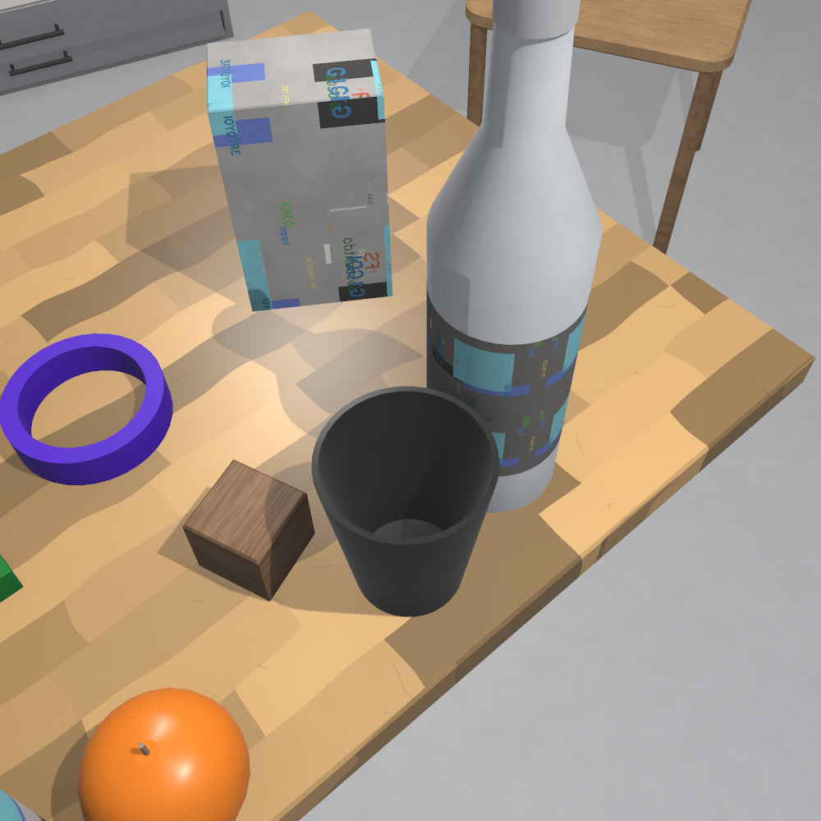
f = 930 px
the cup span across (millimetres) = 82
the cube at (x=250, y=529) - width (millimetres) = 62
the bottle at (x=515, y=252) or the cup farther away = cup
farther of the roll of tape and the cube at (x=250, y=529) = roll of tape
